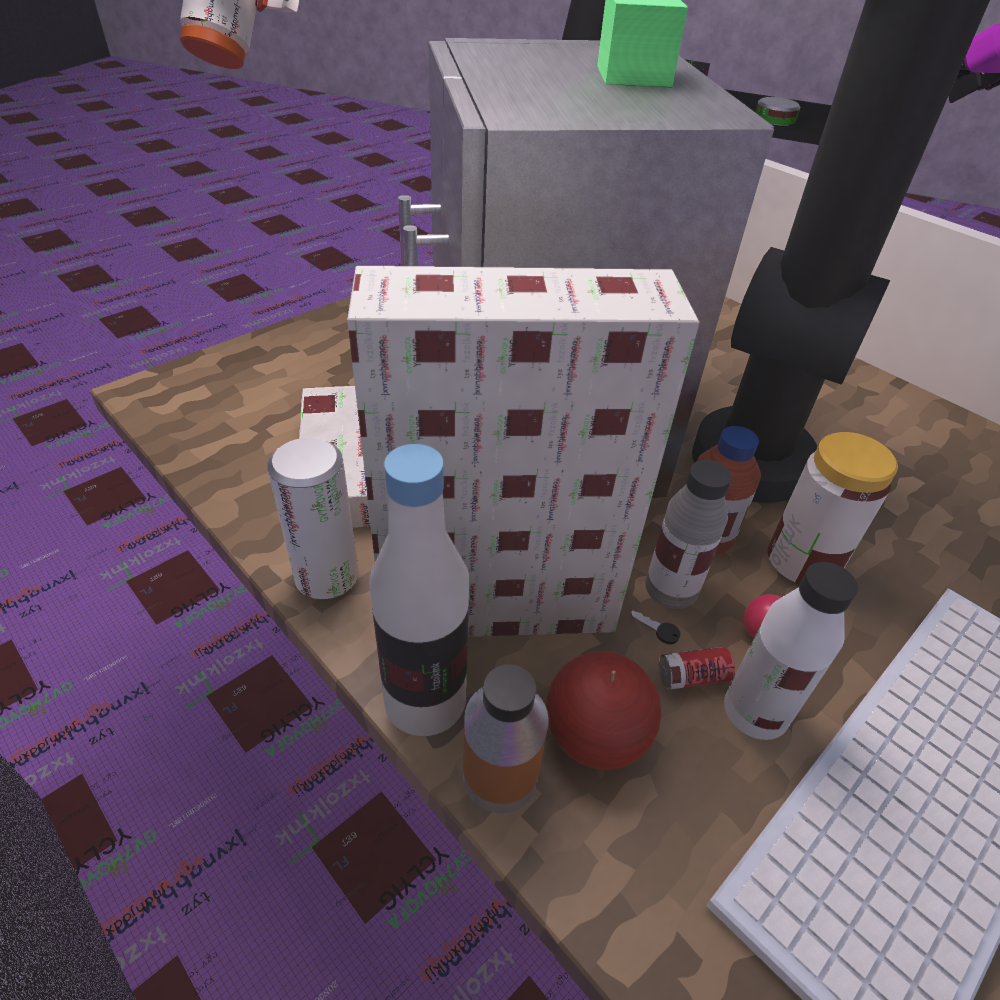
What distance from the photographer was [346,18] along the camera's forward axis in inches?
132.42

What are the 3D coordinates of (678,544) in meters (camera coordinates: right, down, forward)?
(0.137, 0.034, 0.548)

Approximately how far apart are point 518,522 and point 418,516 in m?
0.120

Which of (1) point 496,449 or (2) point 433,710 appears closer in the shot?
(1) point 496,449

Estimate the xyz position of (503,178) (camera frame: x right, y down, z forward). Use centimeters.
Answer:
(0.2, -20.6, 45.6)

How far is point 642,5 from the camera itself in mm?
489

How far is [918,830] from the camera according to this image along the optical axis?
0.457 meters

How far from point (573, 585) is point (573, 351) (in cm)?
20.3

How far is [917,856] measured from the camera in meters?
0.445

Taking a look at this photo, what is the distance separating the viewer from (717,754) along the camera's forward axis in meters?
0.506

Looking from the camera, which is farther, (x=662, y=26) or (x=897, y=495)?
(x=897, y=495)

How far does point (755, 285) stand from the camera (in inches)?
23.22

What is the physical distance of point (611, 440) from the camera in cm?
43.3

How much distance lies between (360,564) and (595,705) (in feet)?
0.834

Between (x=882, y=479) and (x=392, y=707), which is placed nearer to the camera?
(x=392, y=707)

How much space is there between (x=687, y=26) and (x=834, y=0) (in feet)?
1.791

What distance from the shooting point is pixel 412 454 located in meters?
0.370
